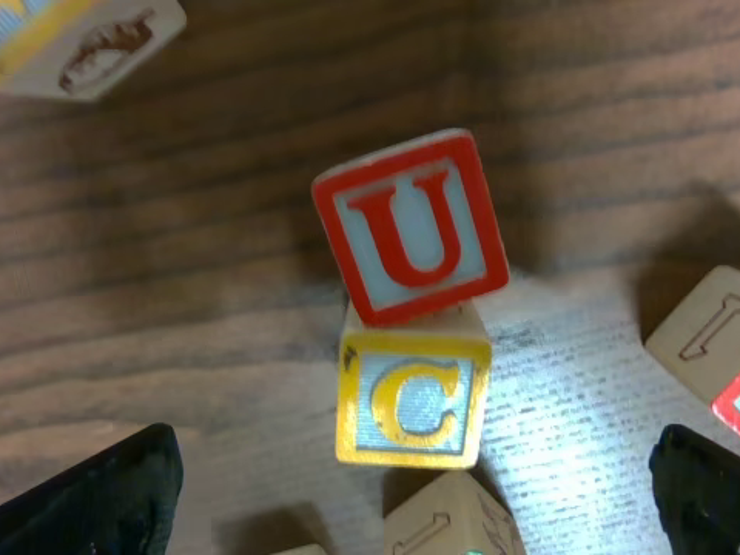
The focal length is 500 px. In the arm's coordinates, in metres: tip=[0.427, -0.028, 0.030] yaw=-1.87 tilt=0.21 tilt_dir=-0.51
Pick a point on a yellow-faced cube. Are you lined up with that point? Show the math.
Yellow-faced cube: pixel (413, 364)
Going straight down, the gripper lands at: (405, 434)
Offset right in the image ≈ 0.002 m
Offset up in the image ≈ 0.015 m
Image right, in the arm's axes = (cos(yaw), sin(yaw)) = (cos(-1.87), sin(-1.87)) = (-0.295, -0.956)
Image up, in the arm's axes = (-sin(yaw), cos(yaw)) = (0.956, -0.295)
Move = offset right * image right + offset up * image up = 0.002 * (-0.295, -0.956) + 0.015 * (0.956, -0.295) = (0.014, -0.006) m
New position = tip + move = (0.427, -0.028) + (0.014, -0.006) = (0.441, -0.034) m
Distance to move = sqrt(0.014^2 + (-0.006)^2) = 0.015 m
Lined up (within 0.02 m)? 0.015 < 0.02, so yes
